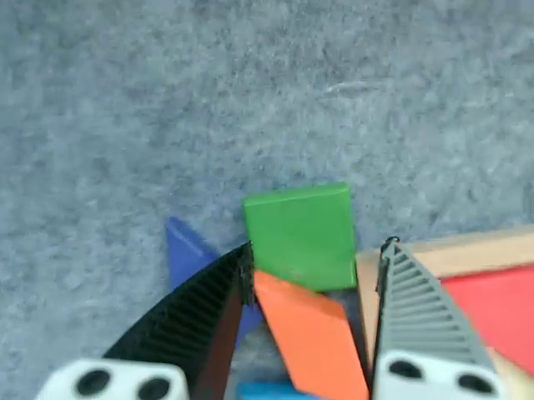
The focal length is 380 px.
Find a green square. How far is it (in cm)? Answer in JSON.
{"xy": [301, 228], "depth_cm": 12.2}
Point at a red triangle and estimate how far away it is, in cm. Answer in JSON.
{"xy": [496, 299], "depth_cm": 12.6}
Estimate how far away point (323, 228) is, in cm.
12.1
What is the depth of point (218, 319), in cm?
9.3
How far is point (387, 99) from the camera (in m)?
0.12
